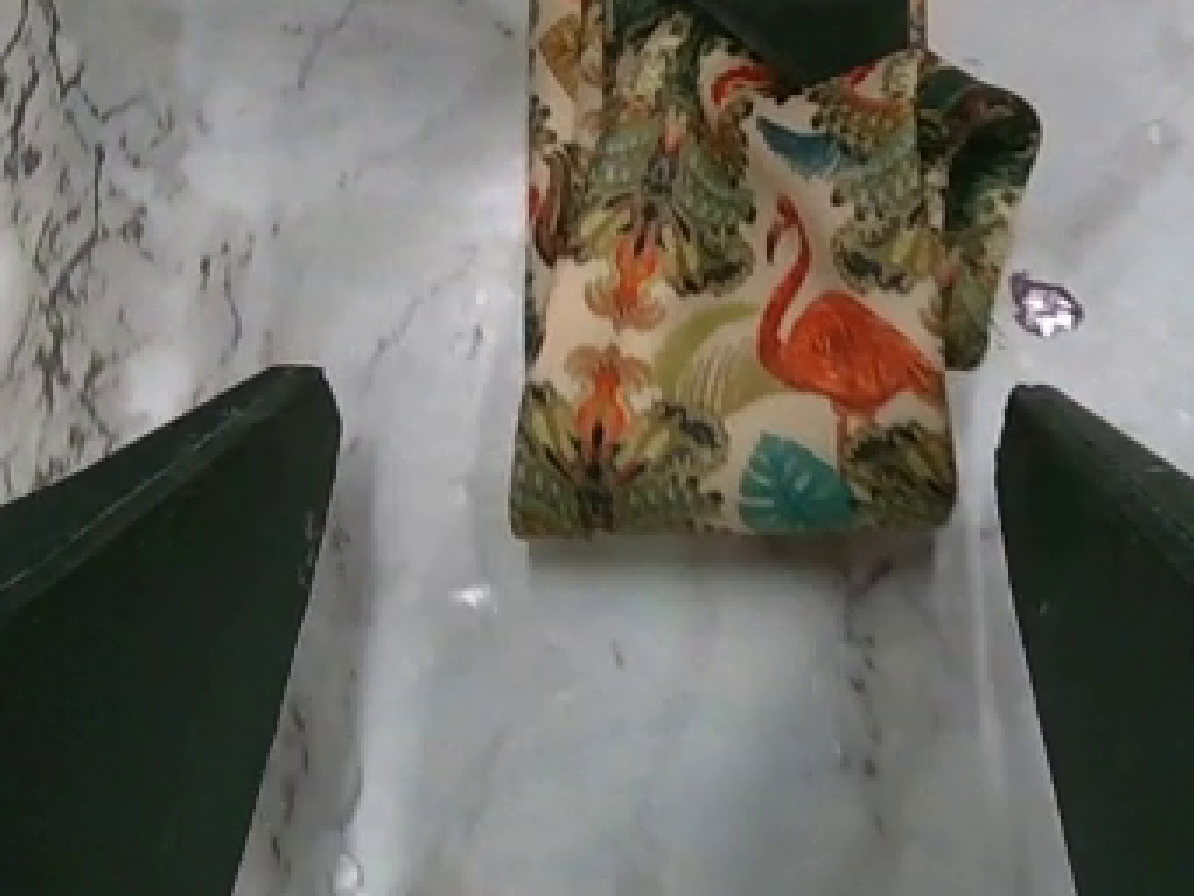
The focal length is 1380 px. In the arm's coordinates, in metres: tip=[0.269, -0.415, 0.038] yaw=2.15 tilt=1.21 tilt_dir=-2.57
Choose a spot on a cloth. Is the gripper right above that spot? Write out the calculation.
Cloth: at (765, 267)
Going straight down, the gripper lands at: (650, 423)
Offset right in the image ~ 0.012 m
Offset up in the image ~ 0.014 m
Image right, in the arm's axes = (cos(yaw), sin(yaw)) = (cos(2.15), sin(2.15)) = (-0.547, 0.837)
Image up, in the arm's axes = (-sin(yaw), cos(yaw)) = (-0.837, -0.547)
Move = offset right * image right + offset up * image up = 0.012 * (-0.547, 0.837) + 0.014 * (-0.837, -0.547) = (-0.018, 0.002) m
Goal = tip + move = (0.269, -0.415) + (-0.018, 0.002) = (0.251, -0.413) m
Distance to move = sqrt((-0.018)**2 + 0.002**2) = 0.018 m
Lined up (within 0.02 m)? 0.018 < 0.02, so yes
